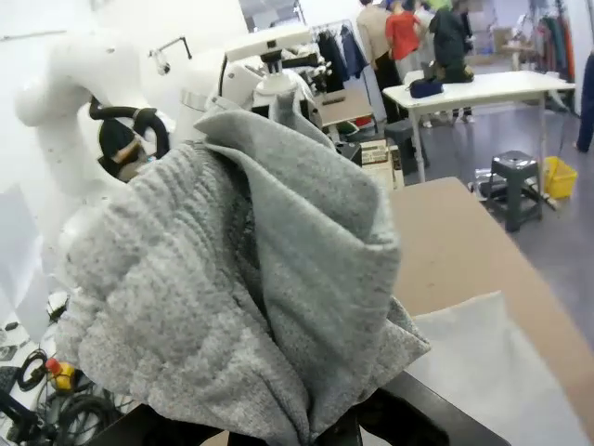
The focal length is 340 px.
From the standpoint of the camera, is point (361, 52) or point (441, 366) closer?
point (441, 366)

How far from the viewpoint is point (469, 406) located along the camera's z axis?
1.051 ft

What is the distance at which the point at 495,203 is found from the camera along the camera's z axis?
1991mm

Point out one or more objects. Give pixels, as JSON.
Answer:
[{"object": "pants", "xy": [242, 280]}]

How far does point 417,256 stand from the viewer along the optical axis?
587mm

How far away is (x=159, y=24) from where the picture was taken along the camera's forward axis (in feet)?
8.907

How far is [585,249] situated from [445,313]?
66.39 inches

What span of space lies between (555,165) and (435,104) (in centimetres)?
118.5

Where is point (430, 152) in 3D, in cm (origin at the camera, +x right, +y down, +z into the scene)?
(128.4, -77.3, 302.8)

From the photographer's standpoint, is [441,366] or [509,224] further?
[509,224]

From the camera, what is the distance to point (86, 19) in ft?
8.132

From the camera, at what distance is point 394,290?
53.2cm

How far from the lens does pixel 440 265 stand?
548 mm

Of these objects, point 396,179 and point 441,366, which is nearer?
point 441,366

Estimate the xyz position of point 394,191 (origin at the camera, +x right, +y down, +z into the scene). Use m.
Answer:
(0.244, -0.102, 0.816)

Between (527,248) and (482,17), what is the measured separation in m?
5.485

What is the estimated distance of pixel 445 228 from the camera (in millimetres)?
633

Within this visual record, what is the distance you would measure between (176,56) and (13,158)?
1522 mm
